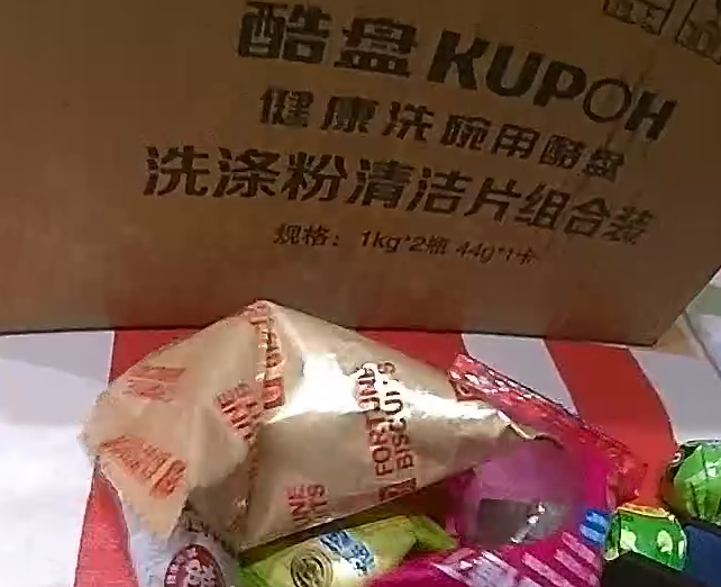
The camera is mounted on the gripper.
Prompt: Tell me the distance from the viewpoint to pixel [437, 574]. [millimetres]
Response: About 118 mm

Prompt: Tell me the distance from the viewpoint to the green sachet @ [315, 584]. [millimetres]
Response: About 119 mm

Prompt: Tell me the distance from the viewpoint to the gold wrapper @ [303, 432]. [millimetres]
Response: About 109 mm

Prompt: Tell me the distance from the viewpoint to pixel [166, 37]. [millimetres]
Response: About 118 mm

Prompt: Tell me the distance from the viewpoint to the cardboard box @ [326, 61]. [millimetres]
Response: About 131 mm

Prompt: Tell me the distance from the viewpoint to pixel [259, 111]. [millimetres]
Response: About 136 mm

